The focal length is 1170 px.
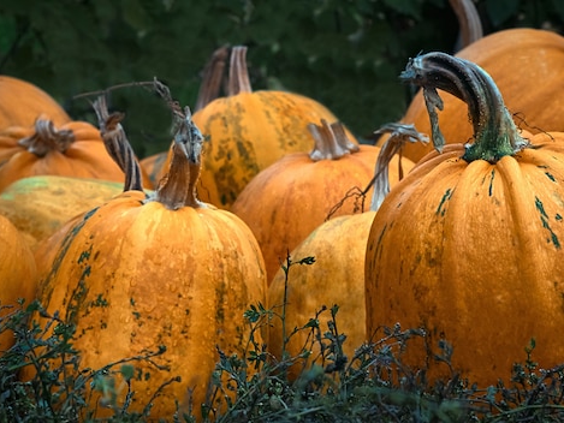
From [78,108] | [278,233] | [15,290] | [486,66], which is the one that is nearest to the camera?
[15,290]

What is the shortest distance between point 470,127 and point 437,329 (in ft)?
3.87

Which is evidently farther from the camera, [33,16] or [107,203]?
[33,16]

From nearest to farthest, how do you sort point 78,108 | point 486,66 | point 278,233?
point 278,233, point 486,66, point 78,108

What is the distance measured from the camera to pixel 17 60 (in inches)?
192

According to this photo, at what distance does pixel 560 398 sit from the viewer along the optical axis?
1521 millimetres

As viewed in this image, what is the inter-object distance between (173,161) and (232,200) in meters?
0.98

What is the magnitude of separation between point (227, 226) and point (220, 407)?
35cm

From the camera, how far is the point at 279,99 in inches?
132

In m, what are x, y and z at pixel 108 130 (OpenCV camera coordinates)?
(-0.39, -0.18, 2.65)

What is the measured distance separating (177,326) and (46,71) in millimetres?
2933

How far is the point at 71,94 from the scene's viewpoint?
4836 mm

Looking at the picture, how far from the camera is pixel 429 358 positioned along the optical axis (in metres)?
1.97

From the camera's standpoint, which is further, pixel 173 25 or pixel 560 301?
pixel 173 25

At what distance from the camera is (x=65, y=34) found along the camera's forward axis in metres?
4.59

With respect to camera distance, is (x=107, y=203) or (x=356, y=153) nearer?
(x=107, y=203)

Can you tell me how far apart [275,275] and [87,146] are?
1.19 meters

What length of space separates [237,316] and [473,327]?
0.44 meters

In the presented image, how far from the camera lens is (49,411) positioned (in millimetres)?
1525

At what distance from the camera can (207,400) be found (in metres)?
1.81

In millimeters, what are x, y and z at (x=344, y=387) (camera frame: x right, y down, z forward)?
(81, 229, 1518)

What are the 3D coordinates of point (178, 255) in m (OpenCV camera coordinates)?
(-0.19, 0.08, 2.13)

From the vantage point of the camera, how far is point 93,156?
11.4 ft
